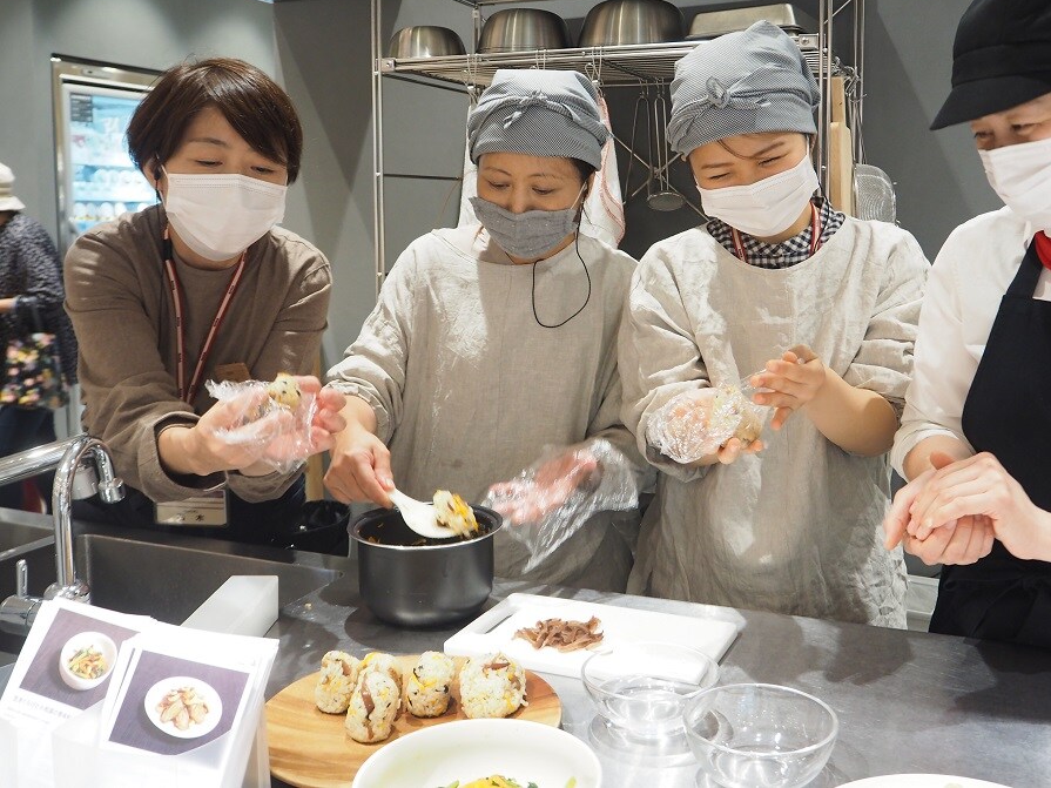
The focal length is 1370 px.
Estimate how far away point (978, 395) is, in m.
1.495
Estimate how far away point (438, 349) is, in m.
1.843
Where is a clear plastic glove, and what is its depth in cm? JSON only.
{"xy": [564, 496], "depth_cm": 168.7}
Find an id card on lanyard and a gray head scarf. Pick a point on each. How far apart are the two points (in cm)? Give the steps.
Id card on lanyard: pixel (188, 389), depth ~ 177.3 cm
Gray head scarf: pixel (741, 89), depth ~ 165.9 cm
Offset in the image plane ~ 79.4 cm
Depth offset = 177.3 - 165.9 = 11.4 cm
Distance = sqrt(offset in the image plane**2 + depth offset**2) = sqrt(79.4**2 + 11.4**2) = 80.2 cm
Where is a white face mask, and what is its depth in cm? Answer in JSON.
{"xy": [1046, 180], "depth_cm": 142.9}
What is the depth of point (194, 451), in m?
1.591
